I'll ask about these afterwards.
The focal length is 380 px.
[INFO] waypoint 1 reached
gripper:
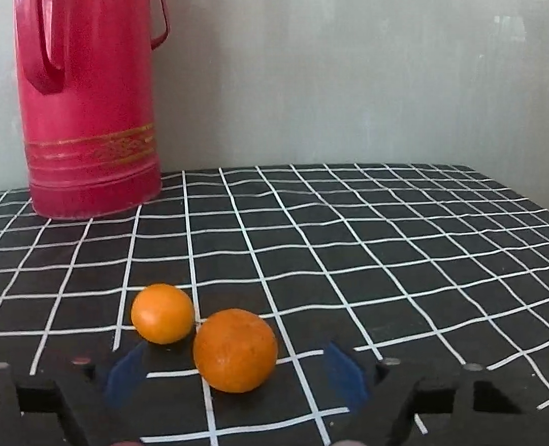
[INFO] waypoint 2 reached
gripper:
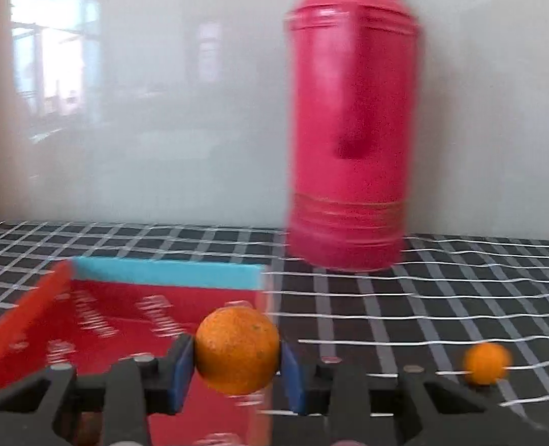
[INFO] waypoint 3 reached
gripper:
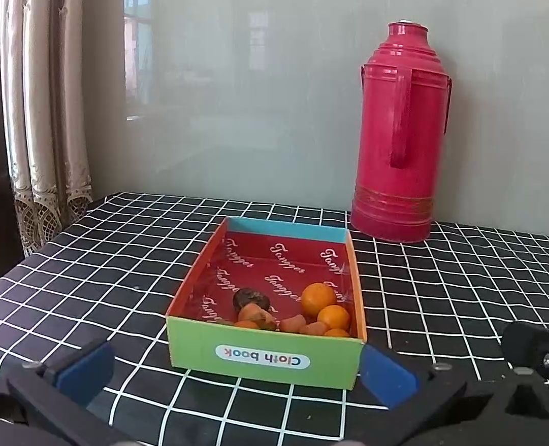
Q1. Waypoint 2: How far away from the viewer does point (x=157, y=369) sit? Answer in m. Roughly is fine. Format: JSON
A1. {"value_m": 0.10}

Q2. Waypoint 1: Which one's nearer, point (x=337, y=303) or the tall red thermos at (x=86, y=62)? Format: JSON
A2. {"value": "point (x=337, y=303)"}

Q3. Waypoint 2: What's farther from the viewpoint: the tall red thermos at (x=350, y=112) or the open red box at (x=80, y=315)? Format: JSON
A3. {"value": "tall red thermos"}

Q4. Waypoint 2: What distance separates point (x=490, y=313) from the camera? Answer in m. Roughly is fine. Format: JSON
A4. {"value_m": 0.32}

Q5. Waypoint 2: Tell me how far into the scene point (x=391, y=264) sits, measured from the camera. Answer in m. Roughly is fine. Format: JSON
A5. {"value_m": 0.41}

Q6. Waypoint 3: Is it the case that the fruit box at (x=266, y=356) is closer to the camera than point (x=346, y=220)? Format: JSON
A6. {"value": true}

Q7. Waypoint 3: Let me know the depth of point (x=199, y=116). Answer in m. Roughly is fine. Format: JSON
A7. {"value_m": 0.72}

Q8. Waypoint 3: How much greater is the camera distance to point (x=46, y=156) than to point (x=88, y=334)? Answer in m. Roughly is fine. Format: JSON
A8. {"value_m": 0.31}

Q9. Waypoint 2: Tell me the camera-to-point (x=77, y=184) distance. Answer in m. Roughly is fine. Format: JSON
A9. {"value_m": 0.53}

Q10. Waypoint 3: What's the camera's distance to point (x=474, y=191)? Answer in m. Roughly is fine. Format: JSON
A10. {"value_m": 0.69}

